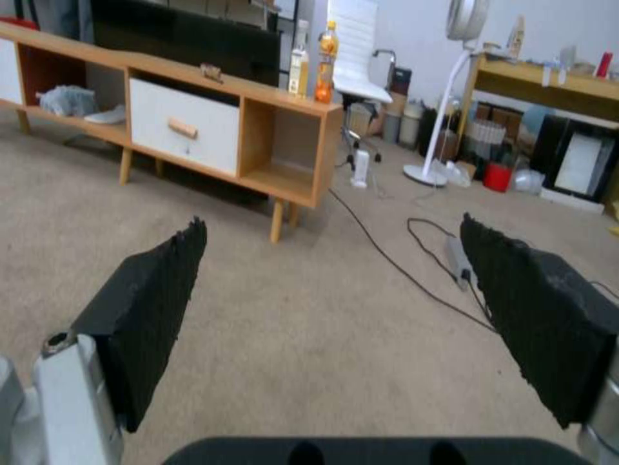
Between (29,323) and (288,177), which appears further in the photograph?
(288,177)

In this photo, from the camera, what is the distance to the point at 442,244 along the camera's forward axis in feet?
4.75

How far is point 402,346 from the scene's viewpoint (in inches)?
33.36

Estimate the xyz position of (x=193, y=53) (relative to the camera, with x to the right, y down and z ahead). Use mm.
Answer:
(-524, -591, 1389)

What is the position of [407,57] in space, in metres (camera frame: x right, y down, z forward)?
(1.142, -1.558, 3.740)

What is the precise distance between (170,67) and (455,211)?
161.3 centimetres

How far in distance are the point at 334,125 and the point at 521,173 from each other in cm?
227.4

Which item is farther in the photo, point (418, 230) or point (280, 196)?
point (418, 230)

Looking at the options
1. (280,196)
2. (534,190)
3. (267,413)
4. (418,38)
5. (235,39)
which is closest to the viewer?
(267,413)

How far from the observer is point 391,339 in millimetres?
863

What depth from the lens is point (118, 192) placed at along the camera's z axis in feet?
4.13

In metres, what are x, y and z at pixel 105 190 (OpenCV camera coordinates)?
(-0.822, -0.122, 1.247)

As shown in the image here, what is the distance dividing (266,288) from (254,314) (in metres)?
0.11

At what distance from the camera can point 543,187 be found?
2.68 metres

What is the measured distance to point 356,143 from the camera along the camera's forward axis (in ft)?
9.02

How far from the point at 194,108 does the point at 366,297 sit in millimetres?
776

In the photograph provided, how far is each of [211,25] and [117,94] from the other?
1.824 ft

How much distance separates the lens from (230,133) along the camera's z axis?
109.8 centimetres

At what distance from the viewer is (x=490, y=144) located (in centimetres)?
280.3

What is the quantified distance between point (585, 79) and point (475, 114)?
2.686 feet

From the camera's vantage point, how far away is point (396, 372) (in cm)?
76.6

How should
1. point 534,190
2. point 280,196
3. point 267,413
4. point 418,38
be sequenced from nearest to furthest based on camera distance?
point 267,413
point 280,196
point 534,190
point 418,38

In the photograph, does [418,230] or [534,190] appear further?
[534,190]
